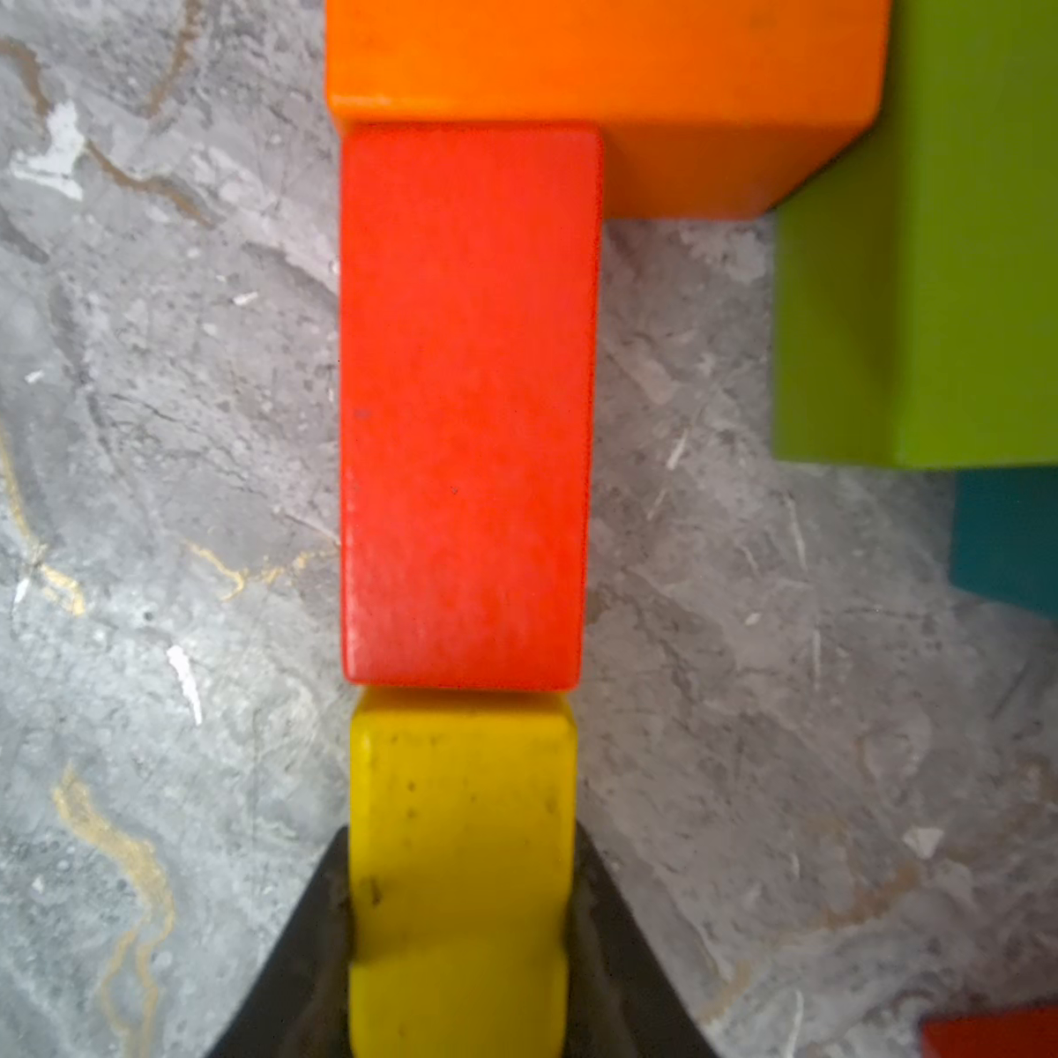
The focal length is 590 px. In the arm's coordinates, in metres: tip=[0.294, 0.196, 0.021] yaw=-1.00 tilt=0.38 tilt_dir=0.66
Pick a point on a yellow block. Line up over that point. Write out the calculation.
Yellow block: pixel (464, 762)
Going straight down, the gripper lands at: (466, 858)
Error right in the picture ≈ 0.000 m
Error up in the picture ≈ 0.025 m
Picture right, in the arm's axes = (cos(yaw), sin(yaw)) = (cos(-1.00), sin(-1.00)) = (0.540, -0.841)
Picture up, in the arm's axes = (-sin(yaw), cos(yaw)) = (0.841, 0.540)
Move = error right × picture right + error up × picture up = 0.000 × (0.540, -0.841) + 0.025 × (0.841, 0.540) = (0.021, 0.014) m
Goal = tip + move = (0.294, 0.196) + (0.021, 0.014) = (0.315, 0.210) m
Length of the move = √(0.021² + 0.014²) = 0.025 m
Lined up before moving (within 0.02 m)? 0.025 ≥ 0.02, so no
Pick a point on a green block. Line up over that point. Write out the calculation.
Green block: pixel (981, 244)
Going straight down, the gripper lands at: (466, 858)
Error right in the picture ≈ 0.055 m
Error up in the picture ≈ 0.081 m
Picture right, in the arm's axes = (cos(yaw), sin(yaw)) = (cos(-1.00), sin(-1.00)) = (0.540, -0.841)
Picture up, in the arm's axes = (-sin(yaw), cos(yaw)) = (0.841, 0.540)
Move = error right × picture right + error up × picture up = 0.055 × (0.540, -0.841) + 0.081 × (0.841, 0.540) = (0.098, -0.003) m
Goal = tip + move = (0.294, 0.196) + (0.098, -0.003) = (0.392, 0.193) m
Length of the move = √(0.098² + (-0.003)²) = 0.098 m
Lined up before moving (within 0.02 m)? 0.098 ≥ 0.02, so no
